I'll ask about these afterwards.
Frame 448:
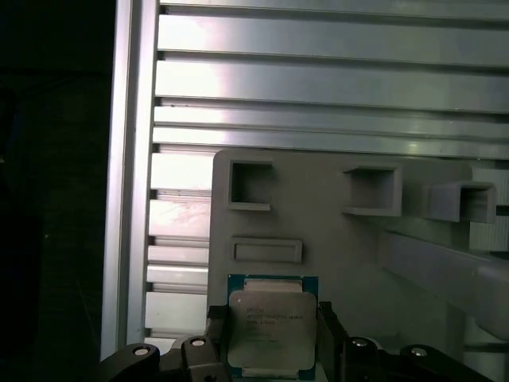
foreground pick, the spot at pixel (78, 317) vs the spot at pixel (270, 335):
The spot at pixel (270, 335).
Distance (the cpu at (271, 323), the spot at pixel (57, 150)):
121.6 cm.
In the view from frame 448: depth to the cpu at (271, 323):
15.2 cm.
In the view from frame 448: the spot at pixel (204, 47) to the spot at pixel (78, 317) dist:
117.5 cm.
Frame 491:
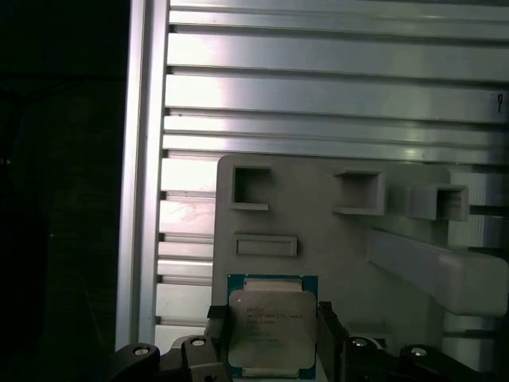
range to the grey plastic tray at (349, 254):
29.3 cm.
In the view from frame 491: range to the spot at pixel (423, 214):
26.5 cm.
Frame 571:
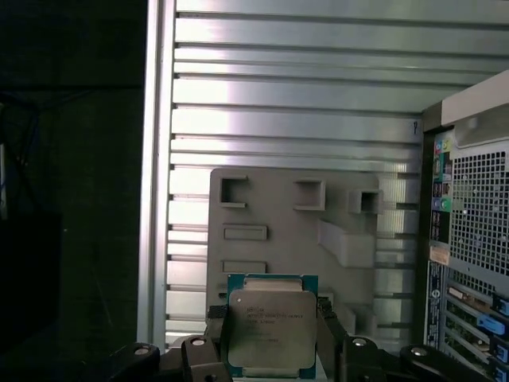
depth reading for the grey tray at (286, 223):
40.9 cm.
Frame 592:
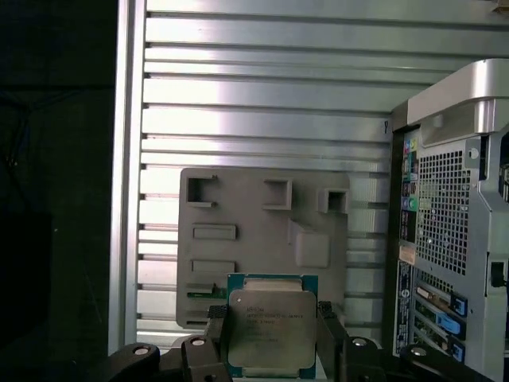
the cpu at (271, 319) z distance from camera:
15.1 cm.
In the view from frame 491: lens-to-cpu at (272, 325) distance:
15.1 cm.
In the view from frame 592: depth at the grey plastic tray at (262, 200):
40.9 cm.
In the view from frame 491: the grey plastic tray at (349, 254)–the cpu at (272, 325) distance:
16.3 cm.
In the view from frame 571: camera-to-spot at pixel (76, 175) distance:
126.2 cm.
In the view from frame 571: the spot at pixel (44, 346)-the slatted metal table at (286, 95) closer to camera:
The slatted metal table at (286, 95).
